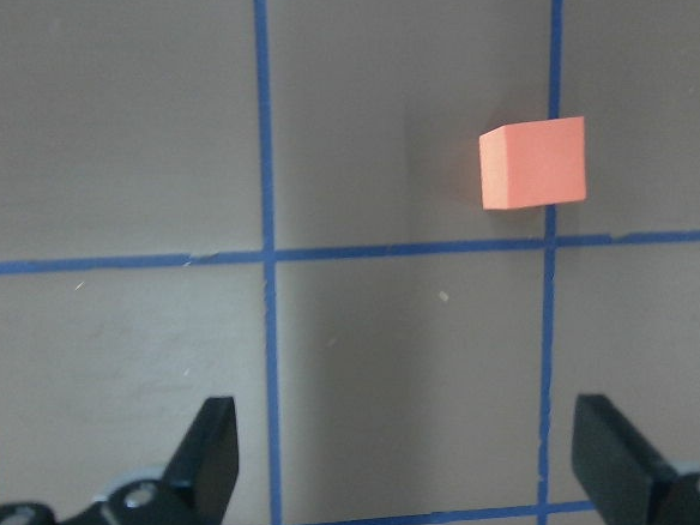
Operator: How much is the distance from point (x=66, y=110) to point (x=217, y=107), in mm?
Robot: 117 mm
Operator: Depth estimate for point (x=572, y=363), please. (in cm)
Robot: 49 cm
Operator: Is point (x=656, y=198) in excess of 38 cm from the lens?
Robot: yes
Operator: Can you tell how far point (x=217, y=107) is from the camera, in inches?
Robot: 18 in
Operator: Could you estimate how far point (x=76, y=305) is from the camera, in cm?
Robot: 46 cm
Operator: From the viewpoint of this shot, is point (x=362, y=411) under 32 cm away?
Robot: no
